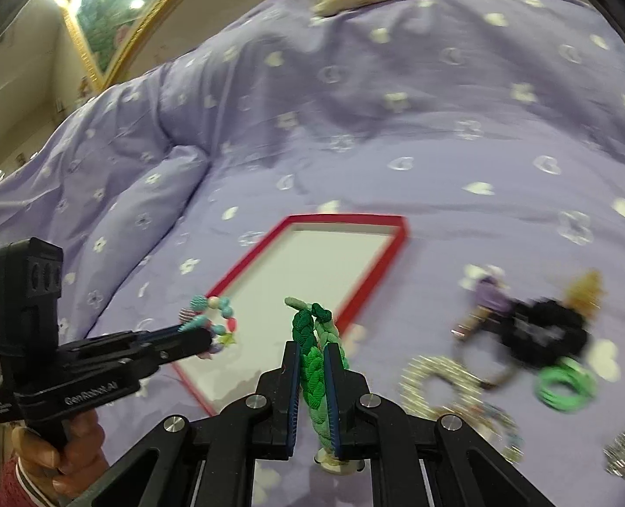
At what distance from the camera does the purple bedspread located at (347, 112) appear? Round it.
19 inches
Distance from camera to the spot at pixel (189, 409): does it exceed 4 inches?
yes
Please tell me the depth of the spot at pixel (512, 238) as seen from the camera. Round it.
9 inches
Estimate the distance from the camera to the spot at pixel (294, 172). Round it.
21 inches
Need depth of the spot at pixel (311, 121) from the camera. Round it.
20 inches
